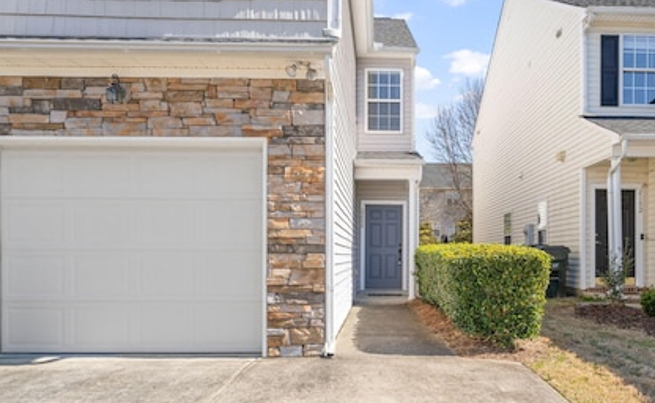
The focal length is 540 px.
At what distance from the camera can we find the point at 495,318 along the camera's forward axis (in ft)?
18.0

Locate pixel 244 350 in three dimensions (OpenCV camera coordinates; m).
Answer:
(-0.83, 1.52, 5.57)

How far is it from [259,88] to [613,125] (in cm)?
716

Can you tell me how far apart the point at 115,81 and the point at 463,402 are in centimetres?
437

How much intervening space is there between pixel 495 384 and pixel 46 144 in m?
4.87

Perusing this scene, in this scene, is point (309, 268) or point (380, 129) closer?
point (309, 268)

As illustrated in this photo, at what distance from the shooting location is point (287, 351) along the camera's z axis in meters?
5.34

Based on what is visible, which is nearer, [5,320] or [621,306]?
[5,320]

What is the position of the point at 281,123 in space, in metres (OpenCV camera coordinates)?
(-0.45, -0.78, 5.41)

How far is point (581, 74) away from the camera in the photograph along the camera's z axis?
33.5 ft

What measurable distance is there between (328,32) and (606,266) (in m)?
8.32

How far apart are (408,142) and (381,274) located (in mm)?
3054

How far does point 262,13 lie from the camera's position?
542cm

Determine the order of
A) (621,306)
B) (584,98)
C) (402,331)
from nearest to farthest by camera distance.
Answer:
(402,331) < (621,306) < (584,98)

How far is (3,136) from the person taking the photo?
5585 millimetres

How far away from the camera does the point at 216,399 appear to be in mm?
4179

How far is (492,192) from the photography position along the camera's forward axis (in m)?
17.8

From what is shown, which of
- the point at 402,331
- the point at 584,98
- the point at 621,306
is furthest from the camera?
the point at 584,98

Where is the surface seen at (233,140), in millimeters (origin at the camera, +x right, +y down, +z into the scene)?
(-921, -605, 5446)

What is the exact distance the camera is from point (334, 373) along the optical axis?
4754mm

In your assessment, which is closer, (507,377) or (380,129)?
(507,377)

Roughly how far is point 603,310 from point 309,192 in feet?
18.4

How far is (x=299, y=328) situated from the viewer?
17.5 ft
